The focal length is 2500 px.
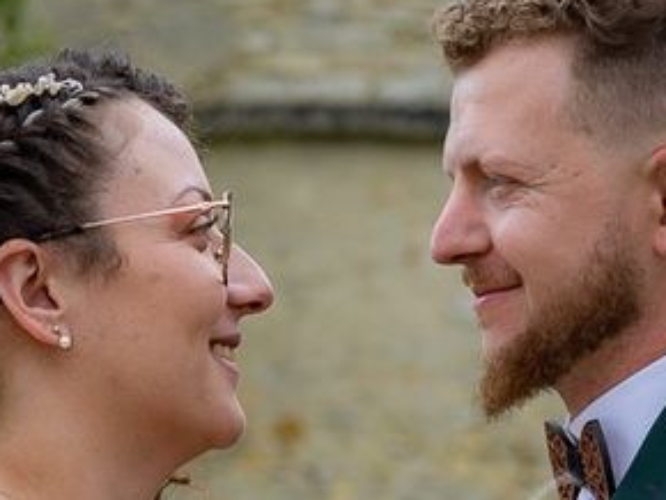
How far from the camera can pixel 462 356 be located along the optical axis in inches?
597

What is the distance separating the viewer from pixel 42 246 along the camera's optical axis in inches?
132

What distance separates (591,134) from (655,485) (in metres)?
0.48

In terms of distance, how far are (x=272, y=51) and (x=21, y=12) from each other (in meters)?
1.87

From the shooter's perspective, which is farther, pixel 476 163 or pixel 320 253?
pixel 320 253

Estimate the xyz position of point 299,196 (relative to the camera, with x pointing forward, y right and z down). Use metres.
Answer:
(15.18, -0.20, -0.33)

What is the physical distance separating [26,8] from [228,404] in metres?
12.2

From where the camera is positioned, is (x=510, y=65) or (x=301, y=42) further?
(x=301, y=42)

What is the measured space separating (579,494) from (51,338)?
0.81m

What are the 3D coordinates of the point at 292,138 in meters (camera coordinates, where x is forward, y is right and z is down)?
(15.23, -0.24, -0.68)

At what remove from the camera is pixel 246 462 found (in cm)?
1486

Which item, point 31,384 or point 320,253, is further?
point 320,253

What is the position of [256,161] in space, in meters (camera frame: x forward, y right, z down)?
(15.23, -0.47, -0.54)

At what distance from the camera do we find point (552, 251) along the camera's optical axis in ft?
11.1

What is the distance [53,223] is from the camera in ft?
11.0

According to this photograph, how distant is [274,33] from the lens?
1532 centimetres

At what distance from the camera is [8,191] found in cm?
338

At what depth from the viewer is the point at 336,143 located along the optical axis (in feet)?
50.1

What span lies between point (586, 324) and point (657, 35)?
0.41 metres

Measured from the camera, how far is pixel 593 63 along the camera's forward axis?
342 centimetres

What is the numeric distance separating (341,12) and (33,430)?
1214 cm
